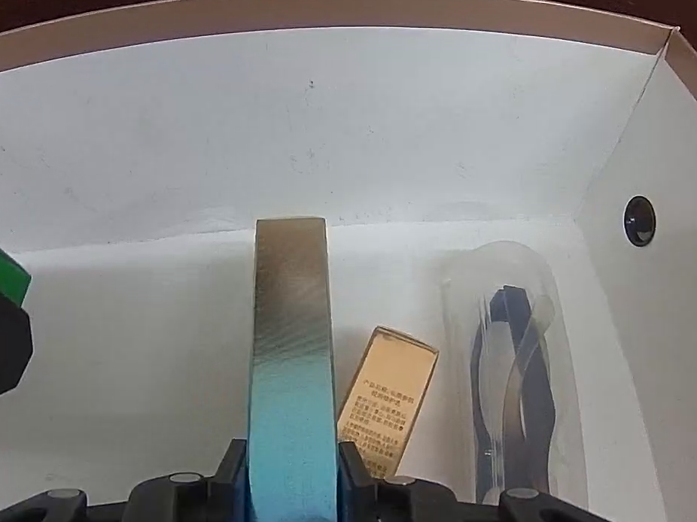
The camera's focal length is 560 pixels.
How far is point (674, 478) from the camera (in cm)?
17.7
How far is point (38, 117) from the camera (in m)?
0.175
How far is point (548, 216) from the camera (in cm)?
23.7
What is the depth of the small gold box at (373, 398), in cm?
18.4
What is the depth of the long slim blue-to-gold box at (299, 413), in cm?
13.0
